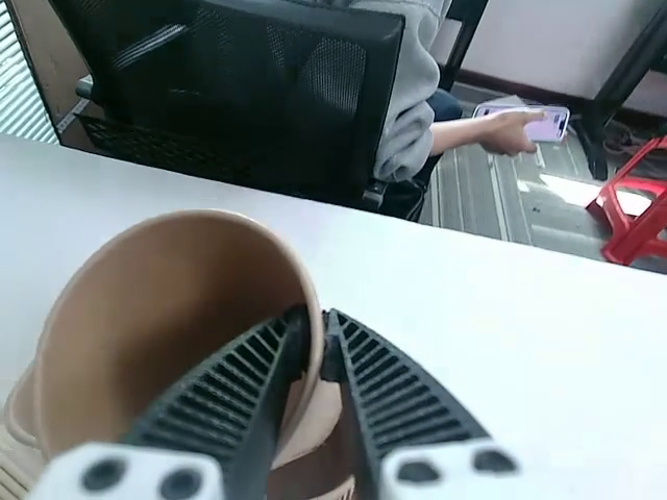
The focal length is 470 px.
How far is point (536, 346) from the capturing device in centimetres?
43.9

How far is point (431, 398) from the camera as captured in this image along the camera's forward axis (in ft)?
0.312

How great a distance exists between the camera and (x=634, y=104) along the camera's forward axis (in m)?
2.167

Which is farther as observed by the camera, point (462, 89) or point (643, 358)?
point (462, 89)

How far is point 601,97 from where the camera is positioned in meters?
2.093

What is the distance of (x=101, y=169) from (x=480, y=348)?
41.7cm

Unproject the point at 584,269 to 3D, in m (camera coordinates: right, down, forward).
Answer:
(0.277, 0.028, 0.513)

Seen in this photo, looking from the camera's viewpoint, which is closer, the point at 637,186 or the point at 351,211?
the point at 351,211

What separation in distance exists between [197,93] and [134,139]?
0.162 metres

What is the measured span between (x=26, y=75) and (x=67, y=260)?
0.752m

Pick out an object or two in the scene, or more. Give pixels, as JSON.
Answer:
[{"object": "tilted brown paper cup", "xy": [156, 303]}]

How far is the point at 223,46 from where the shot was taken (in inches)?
20.88

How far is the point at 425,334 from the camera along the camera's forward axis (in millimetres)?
428

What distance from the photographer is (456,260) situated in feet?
1.615

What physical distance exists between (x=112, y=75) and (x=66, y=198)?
0.275 m

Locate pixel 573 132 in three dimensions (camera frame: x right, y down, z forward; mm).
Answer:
(1059, -474, 2045)

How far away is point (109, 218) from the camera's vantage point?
457 mm

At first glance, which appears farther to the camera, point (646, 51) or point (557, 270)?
point (646, 51)
